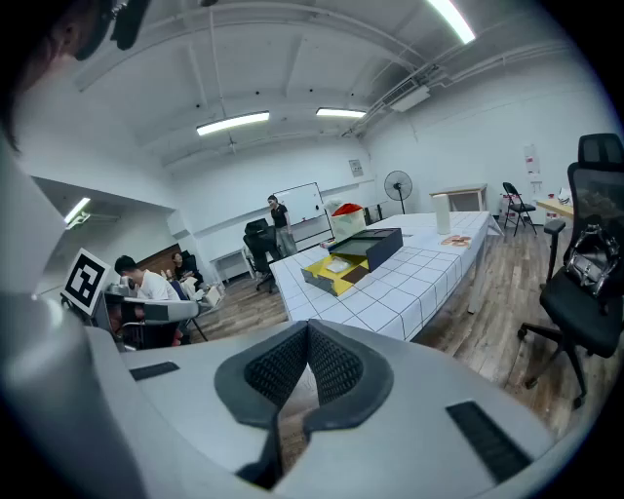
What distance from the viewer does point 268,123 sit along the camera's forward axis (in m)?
2.732

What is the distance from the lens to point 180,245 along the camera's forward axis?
290.1cm

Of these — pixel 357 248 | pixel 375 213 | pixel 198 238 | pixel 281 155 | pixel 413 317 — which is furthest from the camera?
pixel 375 213

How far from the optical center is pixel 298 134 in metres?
3.299

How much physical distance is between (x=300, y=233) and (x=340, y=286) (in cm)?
349.4

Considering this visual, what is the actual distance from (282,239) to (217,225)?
6.128ft

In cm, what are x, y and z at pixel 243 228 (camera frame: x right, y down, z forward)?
(-165.3, -46.3, 345.4)

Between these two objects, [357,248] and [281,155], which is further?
[281,155]

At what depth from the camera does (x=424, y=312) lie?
0.909 ft

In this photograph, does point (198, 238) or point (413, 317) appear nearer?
point (413, 317)

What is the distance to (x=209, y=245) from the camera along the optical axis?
126.52 inches

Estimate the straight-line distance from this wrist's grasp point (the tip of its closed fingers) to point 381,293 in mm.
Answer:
310

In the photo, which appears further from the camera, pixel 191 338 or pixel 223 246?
pixel 223 246

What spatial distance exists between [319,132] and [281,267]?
417.5 cm

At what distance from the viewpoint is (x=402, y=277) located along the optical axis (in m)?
0.376

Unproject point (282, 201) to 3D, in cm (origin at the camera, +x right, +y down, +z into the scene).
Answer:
(-69.4, -115.4, 356.6)

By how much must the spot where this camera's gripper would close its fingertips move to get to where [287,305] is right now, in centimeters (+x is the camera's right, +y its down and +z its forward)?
(-6.3, 12.7, 32.7)

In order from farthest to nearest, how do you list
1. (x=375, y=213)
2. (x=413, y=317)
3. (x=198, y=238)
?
(x=375, y=213), (x=198, y=238), (x=413, y=317)

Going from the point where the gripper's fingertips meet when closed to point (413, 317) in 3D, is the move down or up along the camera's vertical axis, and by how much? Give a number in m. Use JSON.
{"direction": "down", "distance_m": 0.102}

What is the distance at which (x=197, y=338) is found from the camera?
1475 millimetres

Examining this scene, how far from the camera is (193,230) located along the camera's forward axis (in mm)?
3030

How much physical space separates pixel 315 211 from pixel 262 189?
1.466 m

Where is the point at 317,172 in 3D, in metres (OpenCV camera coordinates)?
(0.207, -2.100, 3.840)

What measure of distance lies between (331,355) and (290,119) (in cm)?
416.3

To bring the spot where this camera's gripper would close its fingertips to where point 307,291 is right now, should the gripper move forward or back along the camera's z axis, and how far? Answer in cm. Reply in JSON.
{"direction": "forward", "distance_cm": 36.9}

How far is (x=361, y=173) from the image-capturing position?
4.285 meters

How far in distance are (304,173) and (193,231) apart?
3213 mm
